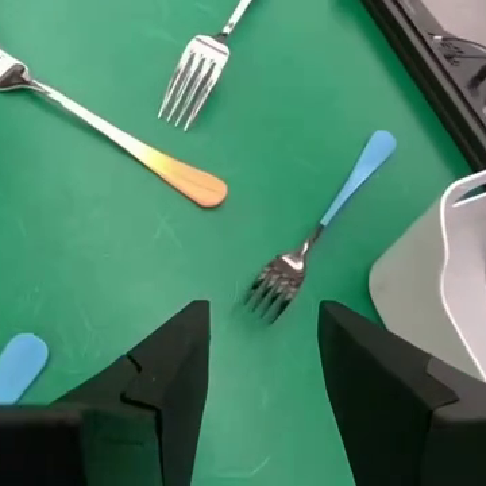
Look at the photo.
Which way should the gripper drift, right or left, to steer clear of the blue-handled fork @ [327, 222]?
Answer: left
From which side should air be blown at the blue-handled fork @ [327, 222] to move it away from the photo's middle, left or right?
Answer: left
